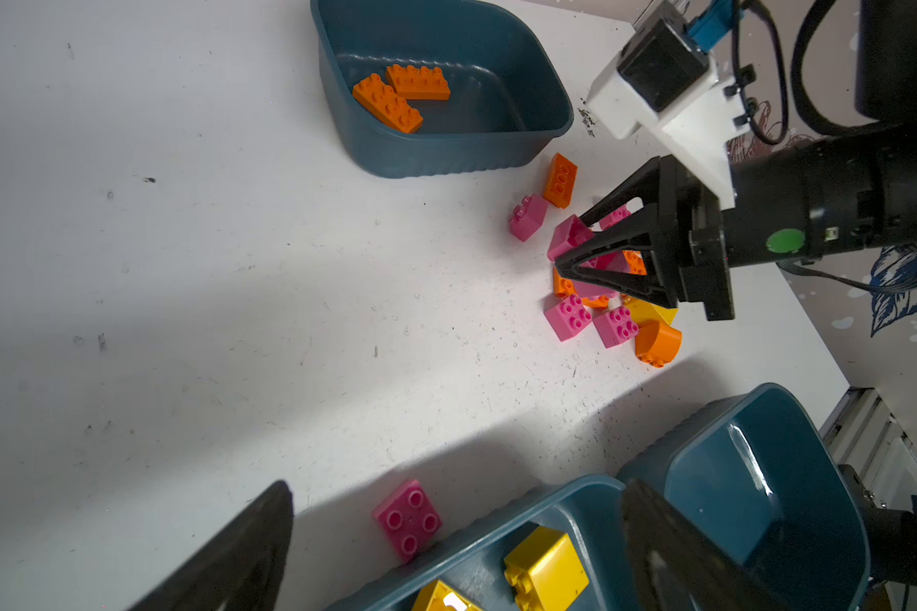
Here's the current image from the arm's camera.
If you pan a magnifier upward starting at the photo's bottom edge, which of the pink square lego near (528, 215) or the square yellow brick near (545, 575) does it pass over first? the square yellow brick
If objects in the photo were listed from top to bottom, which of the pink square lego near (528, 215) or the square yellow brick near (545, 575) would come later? the square yellow brick
